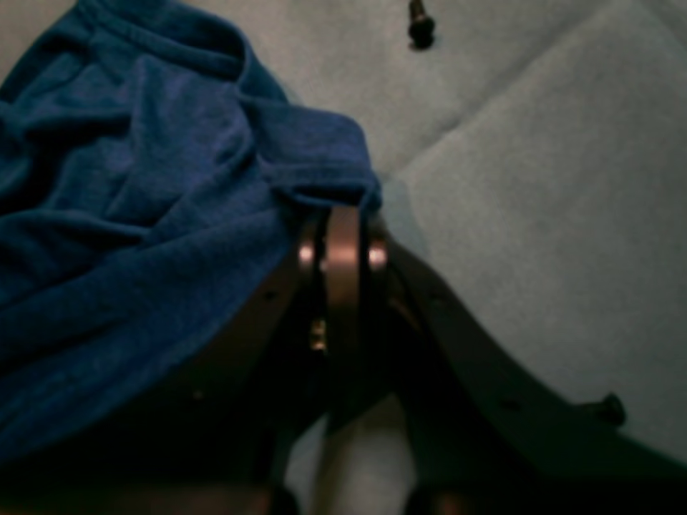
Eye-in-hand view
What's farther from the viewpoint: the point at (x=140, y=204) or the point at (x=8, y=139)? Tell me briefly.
The point at (x=8, y=139), I'd say.
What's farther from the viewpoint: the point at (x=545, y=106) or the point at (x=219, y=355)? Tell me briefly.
The point at (x=545, y=106), I'd say.
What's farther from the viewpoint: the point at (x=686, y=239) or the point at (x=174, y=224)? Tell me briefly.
The point at (x=174, y=224), I'd say.
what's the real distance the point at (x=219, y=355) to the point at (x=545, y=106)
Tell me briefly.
12.0 cm or so.
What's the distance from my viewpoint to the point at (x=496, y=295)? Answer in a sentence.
I'd say 12.2 cm.
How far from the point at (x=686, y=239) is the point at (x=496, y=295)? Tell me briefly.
About 5.4 cm.
